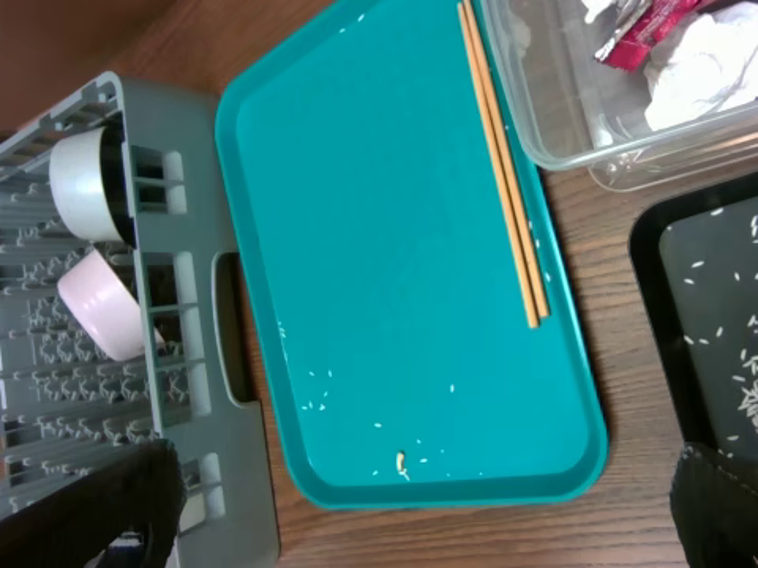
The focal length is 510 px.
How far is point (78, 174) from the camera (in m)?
0.47
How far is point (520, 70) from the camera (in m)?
0.25
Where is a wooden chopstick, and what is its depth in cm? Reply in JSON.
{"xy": [480, 71], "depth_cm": 36.4}
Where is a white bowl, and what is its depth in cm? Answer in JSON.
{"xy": [84, 191], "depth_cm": 46.8}
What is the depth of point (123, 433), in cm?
60.9
